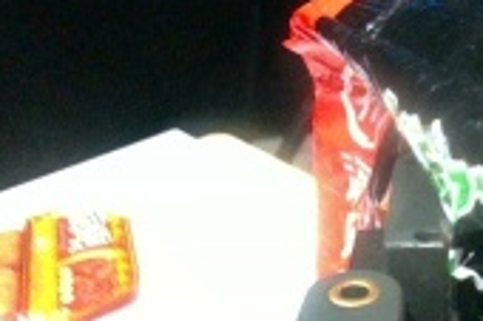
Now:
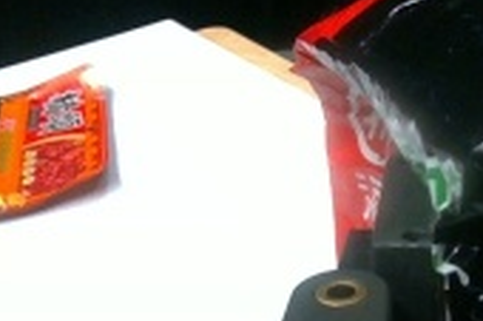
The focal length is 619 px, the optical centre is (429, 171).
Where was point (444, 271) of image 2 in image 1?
moved
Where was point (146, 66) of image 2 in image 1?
[160, 179]
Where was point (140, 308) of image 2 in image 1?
out of view
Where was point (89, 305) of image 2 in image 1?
out of view
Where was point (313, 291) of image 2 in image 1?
on the gripper
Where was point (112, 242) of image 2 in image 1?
out of view
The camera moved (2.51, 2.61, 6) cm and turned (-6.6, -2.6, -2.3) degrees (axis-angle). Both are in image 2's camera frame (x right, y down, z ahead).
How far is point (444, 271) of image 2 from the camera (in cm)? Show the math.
In image 1: it moved, so can't triangulate
Depth by eye ≈ 7.8 cm
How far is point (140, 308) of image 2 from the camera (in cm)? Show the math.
In image 1: out of view, so can't triangulate
Depth by eye ≈ 36.3 cm
